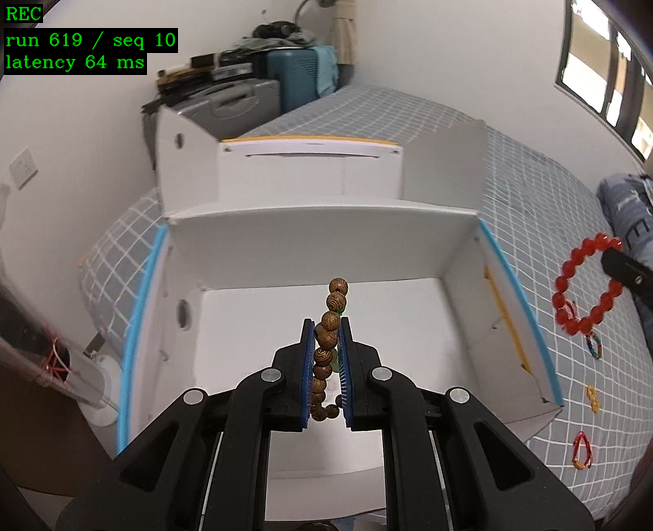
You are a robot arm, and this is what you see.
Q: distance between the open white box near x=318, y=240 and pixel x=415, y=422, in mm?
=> 210
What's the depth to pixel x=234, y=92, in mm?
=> 598
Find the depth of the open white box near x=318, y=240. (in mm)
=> 251
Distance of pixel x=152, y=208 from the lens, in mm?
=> 372
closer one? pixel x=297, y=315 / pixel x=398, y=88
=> pixel x=297, y=315
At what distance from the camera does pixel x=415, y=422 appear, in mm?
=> 54
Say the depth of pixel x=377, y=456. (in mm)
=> 192
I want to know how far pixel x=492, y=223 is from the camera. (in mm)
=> 455
